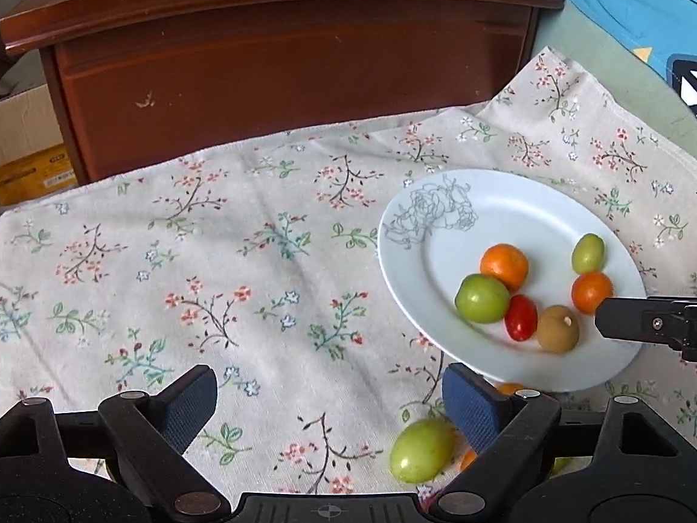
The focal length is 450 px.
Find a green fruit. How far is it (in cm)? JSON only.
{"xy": [482, 299], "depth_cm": 24.8}
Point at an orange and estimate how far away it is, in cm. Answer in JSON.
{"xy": [502, 261], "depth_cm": 26.9}
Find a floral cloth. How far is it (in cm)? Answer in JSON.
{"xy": [234, 258], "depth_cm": 29.2}
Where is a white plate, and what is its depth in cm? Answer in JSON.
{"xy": [438, 229], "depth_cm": 31.9}
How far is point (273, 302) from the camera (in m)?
0.270
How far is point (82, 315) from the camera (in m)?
0.255
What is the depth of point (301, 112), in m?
0.371
